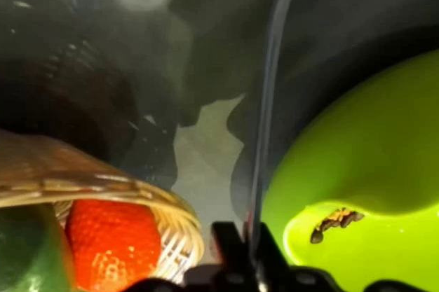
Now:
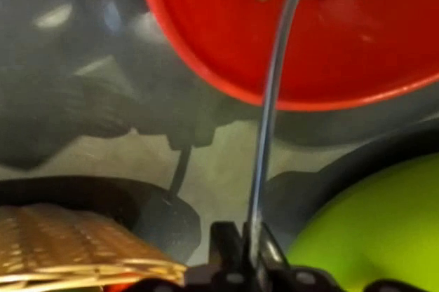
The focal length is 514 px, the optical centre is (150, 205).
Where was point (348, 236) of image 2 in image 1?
[337, 146]
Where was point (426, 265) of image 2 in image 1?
[428, 165]
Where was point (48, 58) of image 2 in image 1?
out of view
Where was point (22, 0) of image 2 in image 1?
out of view
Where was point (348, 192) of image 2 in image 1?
[336, 103]
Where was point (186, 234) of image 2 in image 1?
[160, 167]
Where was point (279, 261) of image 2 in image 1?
on the gripper
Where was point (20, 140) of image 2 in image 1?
out of view
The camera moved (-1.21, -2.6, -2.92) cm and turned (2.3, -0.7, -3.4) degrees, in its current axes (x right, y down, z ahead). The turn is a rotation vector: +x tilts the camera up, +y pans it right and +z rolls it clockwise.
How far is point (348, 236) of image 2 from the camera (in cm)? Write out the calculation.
Match in image 1: (337, 146)
Lens distortion: small
Without the rotation = (337, 146) rotated by (-2.3, 0.7, 3.4) degrees = (346, 178)
Disparity in y = 178 − 236 = -58 px
Pixels from centre = 178 − 205 = -27 px
Depth = (focal length × move down − pixels from centre × move ahead) ÷ disparity = (514 × (-2.6) − (-27) × (-2.92)) ÷ (-58) = (-1336.4 − 78.84) ÷ (-58) = -1415.24 ÷ (-58) = 24.4 cm
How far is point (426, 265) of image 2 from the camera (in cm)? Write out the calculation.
Match in image 1: (428, 165)
Lens distortion: small
Without the rotation = (428, 165) rotated by (-2.3, 0.7, 3.4) degrees = (437, 202)
Disparity in y = 202 − 265 = -63 px
Pixels from centre = 202 − 205 = -3 px
Depth = (focal length × move down − pixels from centre × move ahead) ÷ disparity = (514 × (-2.6) − (-3) × (-2.92)) ÷ (-63) = (-1336.4 − 8.76) ÷ (-63) = -1345.16 ÷ (-63) = 21.4 cm
